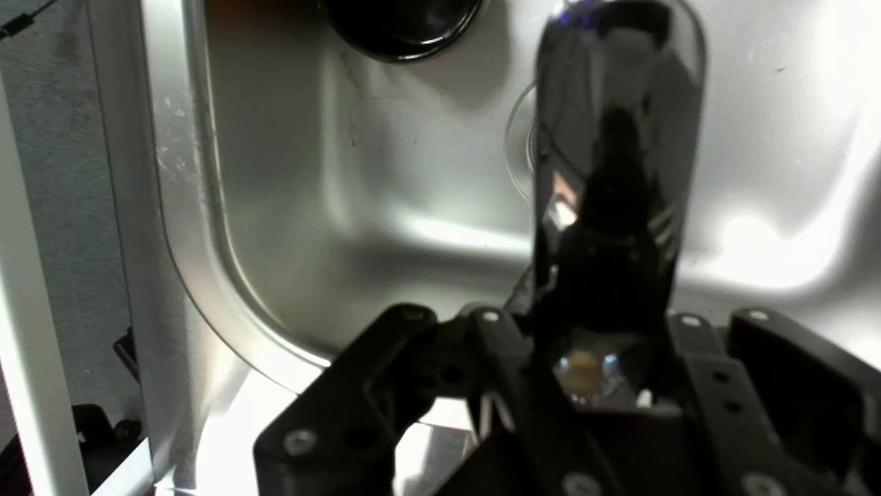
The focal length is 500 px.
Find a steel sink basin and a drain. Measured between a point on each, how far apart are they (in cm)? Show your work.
Steel sink basin: pixel (347, 209), depth ≈ 37.5 cm
Drain: pixel (521, 122), depth ≈ 38.0 cm
Offset in the image plane ≈ 14.5 cm
Depth offset = 38.0 − 37.5 = 0.5 cm
Straight-line distance = √(offset in the image plane² + depth offset²) = √(14.5² + 0.5²) = 14.5 cm
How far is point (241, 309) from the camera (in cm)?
27.3
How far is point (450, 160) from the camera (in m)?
0.393
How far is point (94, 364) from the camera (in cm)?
155.5
